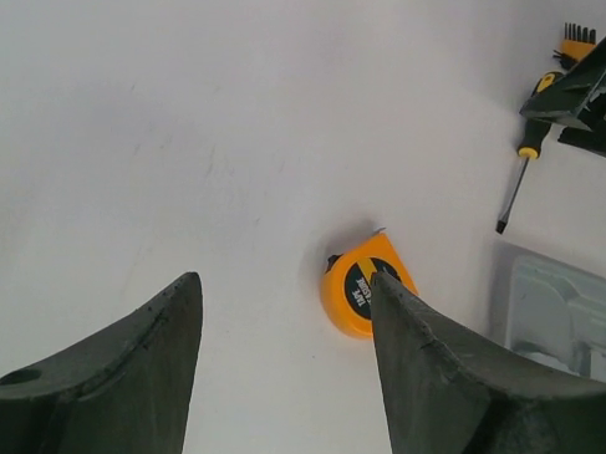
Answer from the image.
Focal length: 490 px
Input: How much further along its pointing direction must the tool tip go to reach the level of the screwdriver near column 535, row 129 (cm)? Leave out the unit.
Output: 22.8
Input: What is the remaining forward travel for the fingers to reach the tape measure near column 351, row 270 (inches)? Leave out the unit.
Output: 3.7
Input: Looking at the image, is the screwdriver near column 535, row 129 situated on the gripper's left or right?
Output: right
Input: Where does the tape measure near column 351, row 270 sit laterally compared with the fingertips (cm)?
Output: 4.0 to the right
